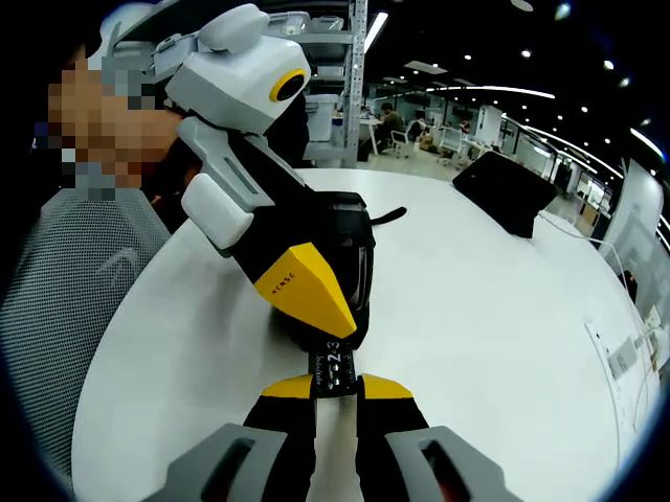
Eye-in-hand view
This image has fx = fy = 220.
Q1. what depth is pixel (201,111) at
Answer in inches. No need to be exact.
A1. Roughly 3 inches.

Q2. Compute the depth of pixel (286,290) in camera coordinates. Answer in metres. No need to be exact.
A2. Roughly 0.09 metres.

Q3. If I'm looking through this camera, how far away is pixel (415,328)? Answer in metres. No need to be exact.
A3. Roughly 0.16 metres.

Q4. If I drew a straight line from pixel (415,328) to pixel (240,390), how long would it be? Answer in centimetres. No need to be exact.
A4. Roughly 14 centimetres.

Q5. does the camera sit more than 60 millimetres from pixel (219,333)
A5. Yes.

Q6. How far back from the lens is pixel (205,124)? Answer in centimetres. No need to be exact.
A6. Roughly 8 centimetres.

